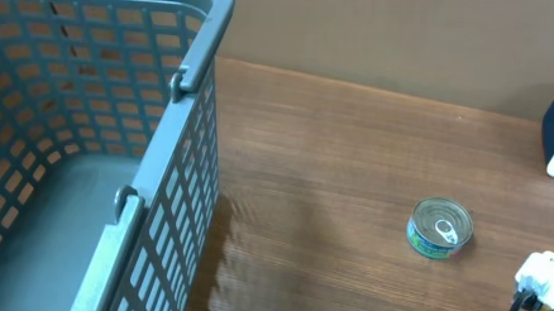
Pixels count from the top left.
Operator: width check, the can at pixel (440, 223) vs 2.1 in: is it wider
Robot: Yes.
